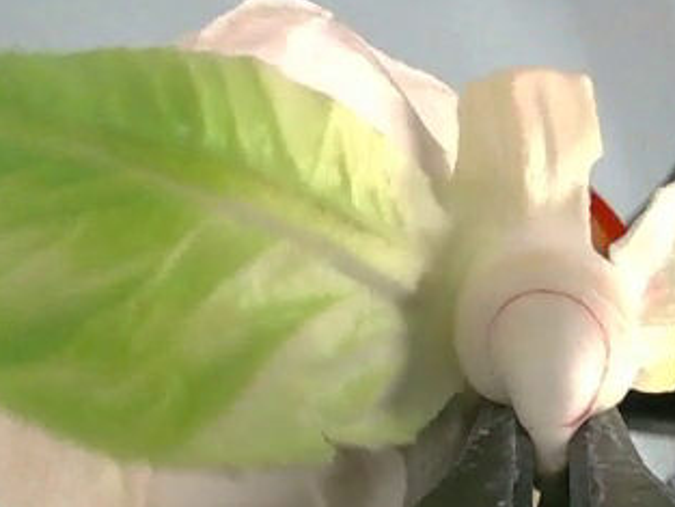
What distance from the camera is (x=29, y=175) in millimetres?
127

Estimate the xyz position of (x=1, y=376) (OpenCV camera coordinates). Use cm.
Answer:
(-4.0, 1.5, 12.6)

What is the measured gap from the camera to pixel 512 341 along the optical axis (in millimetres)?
118

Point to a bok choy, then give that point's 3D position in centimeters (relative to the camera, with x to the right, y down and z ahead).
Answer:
[540,337], at (2.6, 1.1, 11.6)

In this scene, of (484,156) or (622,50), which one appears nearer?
(484,156)

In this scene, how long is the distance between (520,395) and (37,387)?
60mm

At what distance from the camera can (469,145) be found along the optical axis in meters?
0.137

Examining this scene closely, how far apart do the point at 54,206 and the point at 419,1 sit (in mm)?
342

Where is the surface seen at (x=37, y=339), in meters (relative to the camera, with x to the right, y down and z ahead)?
(-0.035, 0.011, 0.125)

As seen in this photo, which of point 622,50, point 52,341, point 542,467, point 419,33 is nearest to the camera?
point 542,467

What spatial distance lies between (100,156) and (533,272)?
5.6cm

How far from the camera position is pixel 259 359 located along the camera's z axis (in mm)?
126

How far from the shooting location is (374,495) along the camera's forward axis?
13.2 cm

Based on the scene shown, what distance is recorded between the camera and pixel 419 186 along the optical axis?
133 millimetres

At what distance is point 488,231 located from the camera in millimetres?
130

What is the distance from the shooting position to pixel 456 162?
13.7 centimetres

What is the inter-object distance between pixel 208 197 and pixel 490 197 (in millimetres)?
38

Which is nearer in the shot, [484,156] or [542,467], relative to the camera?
[542,467]
